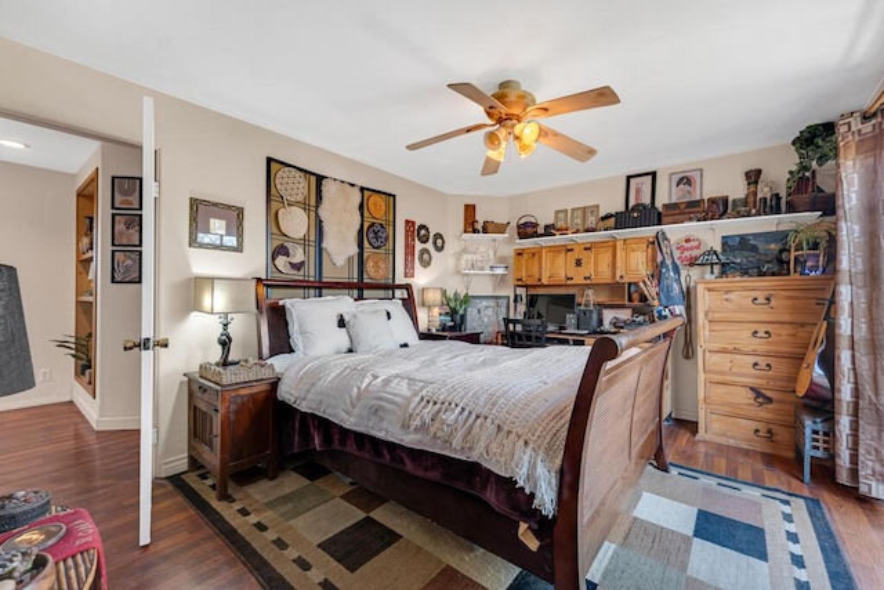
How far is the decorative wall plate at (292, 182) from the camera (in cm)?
326.0
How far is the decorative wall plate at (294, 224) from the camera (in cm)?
328.0
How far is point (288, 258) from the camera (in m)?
3.27
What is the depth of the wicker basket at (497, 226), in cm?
494.9
